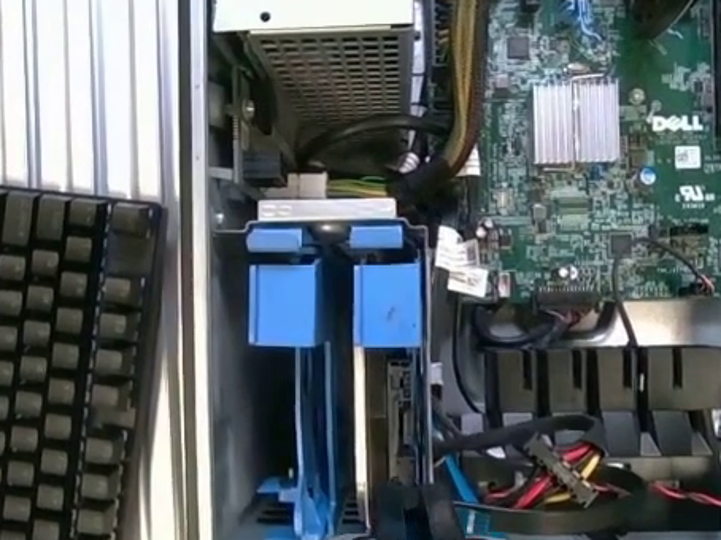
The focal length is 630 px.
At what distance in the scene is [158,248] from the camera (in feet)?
1.156

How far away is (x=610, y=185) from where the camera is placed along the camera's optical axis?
0.334 meters

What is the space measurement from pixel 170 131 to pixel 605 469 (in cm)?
29.6

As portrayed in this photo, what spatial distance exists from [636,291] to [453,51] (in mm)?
162

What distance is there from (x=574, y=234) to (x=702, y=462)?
13.4 cm

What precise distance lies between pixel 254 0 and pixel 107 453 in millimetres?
244

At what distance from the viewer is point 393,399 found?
203mm

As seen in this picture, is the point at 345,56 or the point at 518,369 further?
the point at 518,369

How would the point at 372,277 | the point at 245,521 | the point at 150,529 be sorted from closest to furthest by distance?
the point at 372,277 < the point at 245,521 < the point at 150,529

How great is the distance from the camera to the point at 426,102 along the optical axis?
334 millimetres

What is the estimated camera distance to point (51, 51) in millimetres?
384

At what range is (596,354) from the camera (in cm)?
25.7

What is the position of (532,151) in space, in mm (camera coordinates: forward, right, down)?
(337, 92, -63)

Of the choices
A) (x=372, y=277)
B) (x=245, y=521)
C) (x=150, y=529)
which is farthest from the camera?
(x=150, y=529)

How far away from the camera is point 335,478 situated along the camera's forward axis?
23.7 cm

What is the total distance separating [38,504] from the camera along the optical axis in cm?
32.8

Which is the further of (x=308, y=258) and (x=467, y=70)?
(x=467, y=70)

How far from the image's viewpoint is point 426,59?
32.7 centimetres

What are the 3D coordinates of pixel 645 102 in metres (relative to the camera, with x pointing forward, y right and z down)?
(0.336, 0.152, -0.089)

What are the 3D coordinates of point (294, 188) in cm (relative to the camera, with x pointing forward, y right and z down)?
(25.7, -2.7, -3.3)

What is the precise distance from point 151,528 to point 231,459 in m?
0.173

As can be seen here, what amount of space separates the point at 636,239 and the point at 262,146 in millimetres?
200

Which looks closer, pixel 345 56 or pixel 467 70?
pixel 345 56
